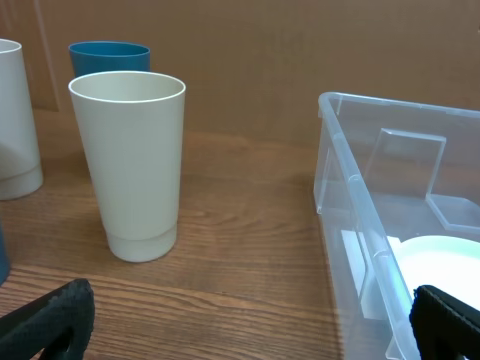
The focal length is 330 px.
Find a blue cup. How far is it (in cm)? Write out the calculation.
Location: (97, 60)
Edge pixels: (72, 59), (149, 54)
Size in pixels = sqrt((149 - 72)^2 + (59 - 54)^2) = 77 px
Physical size: about 8.3 cm
Distance = focal length * physical size / size in pixels = 330 * 8.3 / 77 = 35.6 cm
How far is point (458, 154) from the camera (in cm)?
45.5
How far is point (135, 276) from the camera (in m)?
0.307
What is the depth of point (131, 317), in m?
0.269
